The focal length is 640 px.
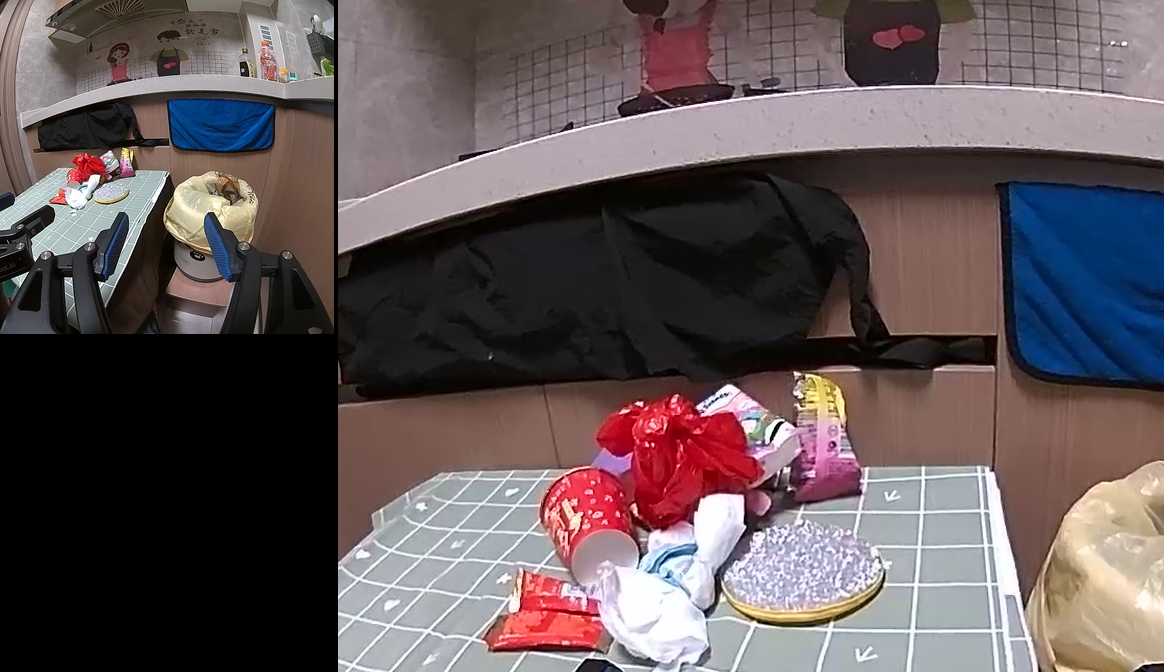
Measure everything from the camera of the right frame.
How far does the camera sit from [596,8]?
44.62 inches

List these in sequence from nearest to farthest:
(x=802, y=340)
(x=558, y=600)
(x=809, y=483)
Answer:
1. (x=558, y=600)
2. (x=809, y=483)
3. (x=802, y=340)

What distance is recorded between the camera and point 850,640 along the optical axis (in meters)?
0.335

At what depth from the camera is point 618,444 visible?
1.374 feet

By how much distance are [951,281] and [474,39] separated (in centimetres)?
120.5

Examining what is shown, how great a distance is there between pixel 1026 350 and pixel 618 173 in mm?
383

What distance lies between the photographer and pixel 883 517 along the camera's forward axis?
1.572 ft

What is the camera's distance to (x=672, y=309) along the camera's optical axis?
57.7 centimetres

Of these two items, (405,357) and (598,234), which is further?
(405,357)

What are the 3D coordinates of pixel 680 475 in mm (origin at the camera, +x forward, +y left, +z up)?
(403, 46, -88)

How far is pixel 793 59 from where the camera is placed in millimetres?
1067

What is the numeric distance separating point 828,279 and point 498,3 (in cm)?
113.2

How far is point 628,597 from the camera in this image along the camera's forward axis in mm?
354

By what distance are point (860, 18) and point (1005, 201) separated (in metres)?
0.700

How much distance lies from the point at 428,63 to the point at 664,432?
109.6 cm

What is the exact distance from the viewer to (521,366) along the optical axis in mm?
628

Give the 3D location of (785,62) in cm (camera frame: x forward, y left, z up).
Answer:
(107.1, -3.9, 49.0)

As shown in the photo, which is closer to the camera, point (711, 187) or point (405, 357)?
point (711, 187)

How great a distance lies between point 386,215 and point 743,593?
22.30 inches

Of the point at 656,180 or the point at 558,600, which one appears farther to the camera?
the point at 656,180

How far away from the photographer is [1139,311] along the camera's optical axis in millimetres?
471

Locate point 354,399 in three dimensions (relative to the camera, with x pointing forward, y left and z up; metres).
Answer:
(0.734, 0.533, -0.048)

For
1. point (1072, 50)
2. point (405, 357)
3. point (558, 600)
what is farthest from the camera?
point (1072, 50)
